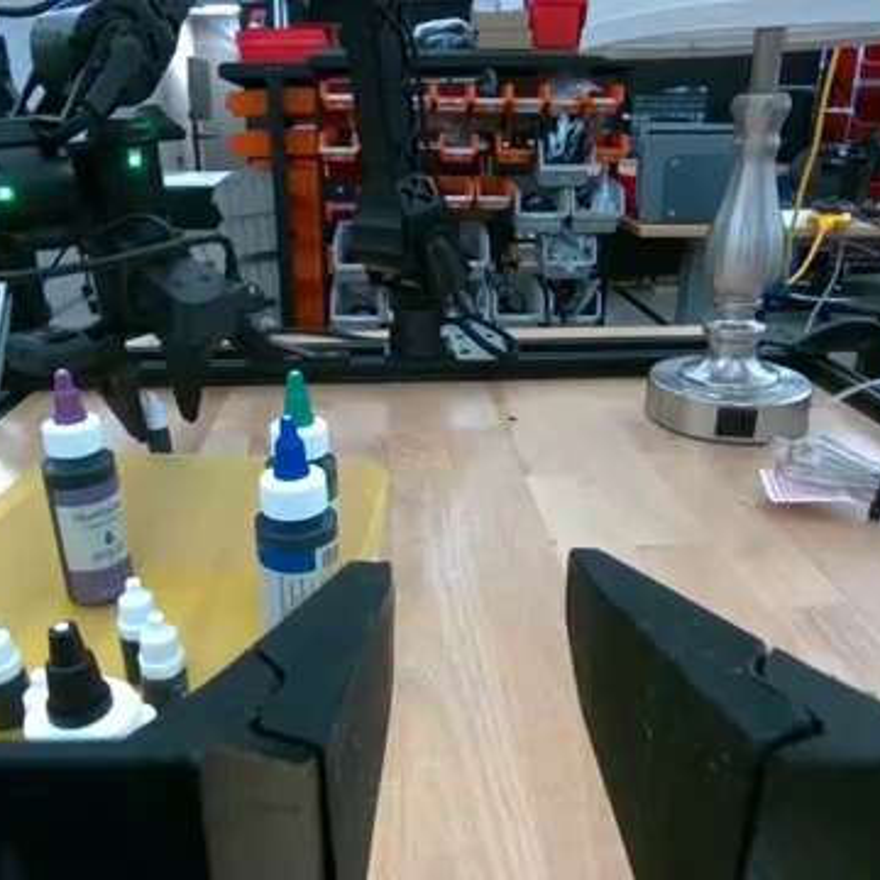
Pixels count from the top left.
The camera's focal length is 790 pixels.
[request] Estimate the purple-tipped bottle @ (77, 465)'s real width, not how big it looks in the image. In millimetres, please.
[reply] It's about 31 millimetres across.
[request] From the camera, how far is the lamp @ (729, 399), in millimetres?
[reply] I'd estimate 589 millimetres.
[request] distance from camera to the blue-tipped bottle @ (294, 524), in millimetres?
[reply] Depth: 312 millimetres.
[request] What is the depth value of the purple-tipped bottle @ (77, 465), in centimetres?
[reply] Estimated at 37.3 centimetres.
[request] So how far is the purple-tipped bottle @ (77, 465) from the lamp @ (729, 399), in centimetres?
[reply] About 45.5 centimetres apart.
